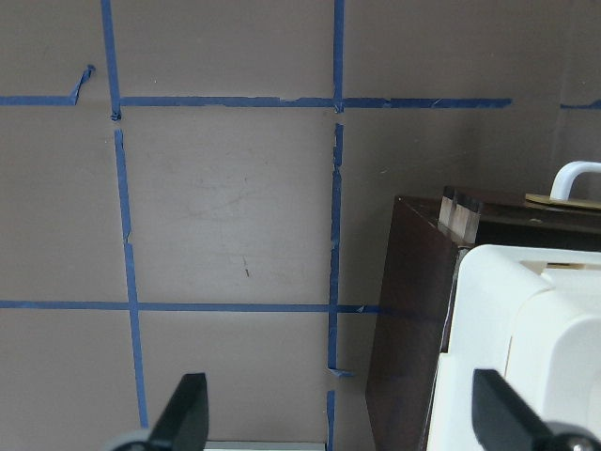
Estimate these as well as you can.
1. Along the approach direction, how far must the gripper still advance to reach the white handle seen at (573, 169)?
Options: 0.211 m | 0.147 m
0.211 m
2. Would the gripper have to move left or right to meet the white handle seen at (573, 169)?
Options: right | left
right
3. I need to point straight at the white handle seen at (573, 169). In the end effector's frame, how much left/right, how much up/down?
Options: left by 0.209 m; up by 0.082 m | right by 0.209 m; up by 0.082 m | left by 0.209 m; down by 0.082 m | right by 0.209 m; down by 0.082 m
right by 0.209 m; up by 0.082 m
